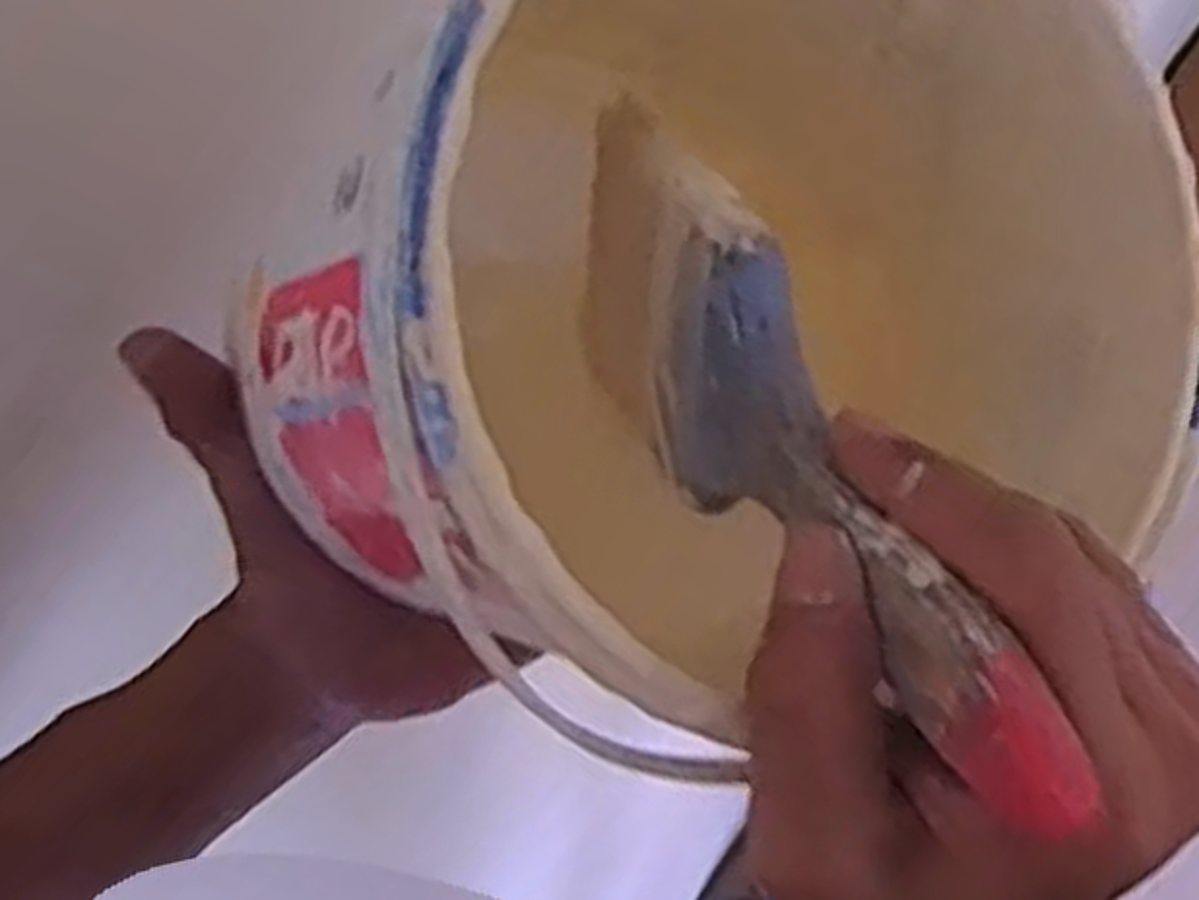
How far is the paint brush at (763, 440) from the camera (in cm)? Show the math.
Opposite edges: (606, 103), (1056, 837)
Real span parallel to the image plane ~ 16.7 cm
Apparent span = sqrt((1056 - 606)**2 + (837 - 103)**2) = 861 px
Focal length ~ 1470 px
Depth = focal length * real span / apparent span = 1470 * 16.7 / 861 = 28.5 cm
